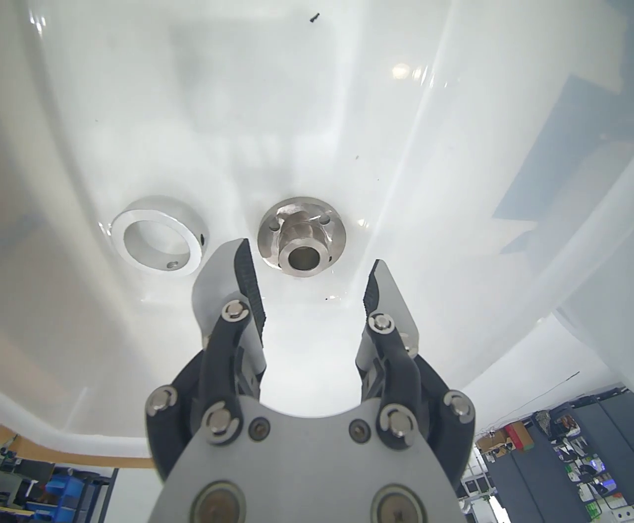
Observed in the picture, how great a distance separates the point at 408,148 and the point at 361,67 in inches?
1.86

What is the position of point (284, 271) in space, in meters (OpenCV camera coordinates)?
(-0.014, 0.004, 0.144)

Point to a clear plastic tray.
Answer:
[446,148]

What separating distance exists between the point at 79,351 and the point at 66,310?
3.2cm

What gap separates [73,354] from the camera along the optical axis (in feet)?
0.51

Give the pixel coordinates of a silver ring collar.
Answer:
(157, 241)

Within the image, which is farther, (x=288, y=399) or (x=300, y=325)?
(x=288, y=399)

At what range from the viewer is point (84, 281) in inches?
6.12

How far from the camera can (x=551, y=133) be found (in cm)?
12.9

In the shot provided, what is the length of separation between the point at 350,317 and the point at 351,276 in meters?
0.05

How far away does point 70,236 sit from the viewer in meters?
0.14

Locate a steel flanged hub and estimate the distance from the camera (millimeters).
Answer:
[296, 239], 131 millimeters

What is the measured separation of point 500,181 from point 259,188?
15.3 centimetres

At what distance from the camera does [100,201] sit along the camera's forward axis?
12.7cm

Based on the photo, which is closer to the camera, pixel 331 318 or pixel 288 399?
pixel 331 318

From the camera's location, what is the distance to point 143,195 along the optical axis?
0.422 ft

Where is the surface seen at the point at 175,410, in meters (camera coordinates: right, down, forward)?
(-0.038, 0.042, 0.066)

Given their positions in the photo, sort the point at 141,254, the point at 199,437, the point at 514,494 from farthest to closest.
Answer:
1. the point at 514,494
2. the point at 141,254
3. the point at 199,437

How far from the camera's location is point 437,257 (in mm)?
184

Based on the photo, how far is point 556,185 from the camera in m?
0.16
